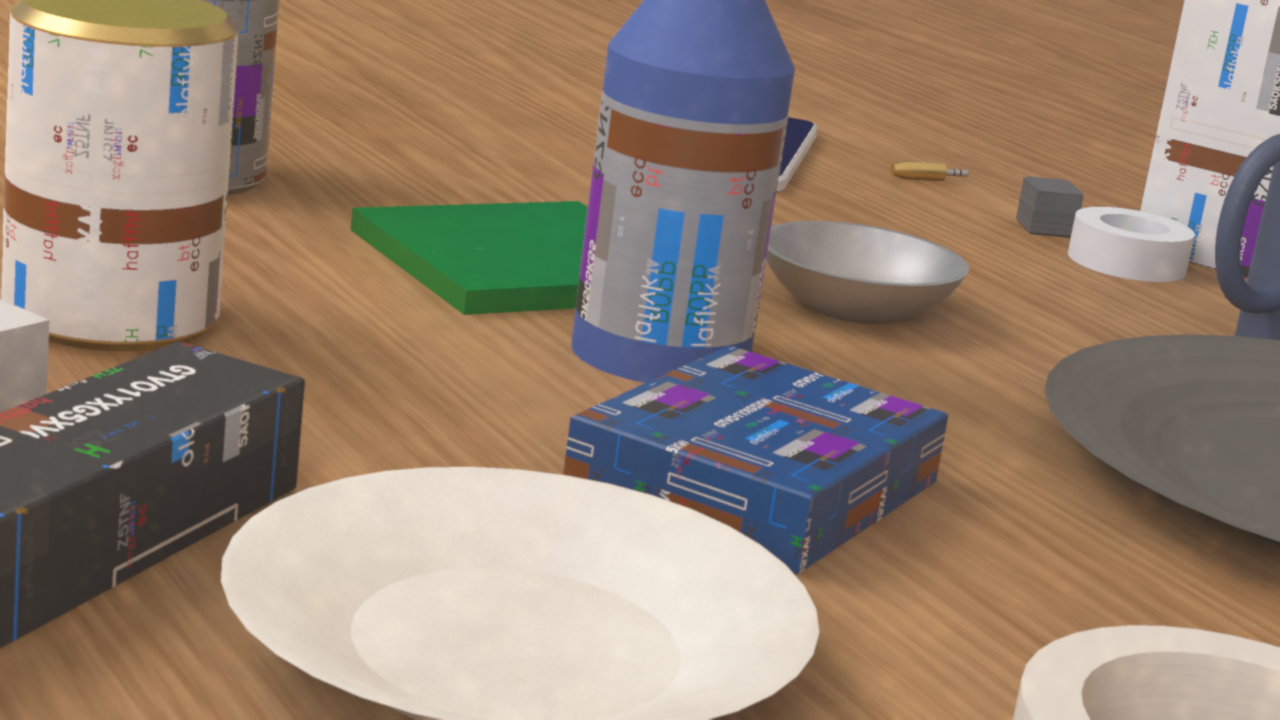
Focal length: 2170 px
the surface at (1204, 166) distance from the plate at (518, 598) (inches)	21.2
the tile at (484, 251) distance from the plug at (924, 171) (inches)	12.7
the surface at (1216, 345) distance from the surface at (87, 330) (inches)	16.6
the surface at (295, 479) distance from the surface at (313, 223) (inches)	11.0
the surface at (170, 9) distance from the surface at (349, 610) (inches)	10.3
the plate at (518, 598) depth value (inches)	22.8
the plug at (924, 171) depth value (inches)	43.3
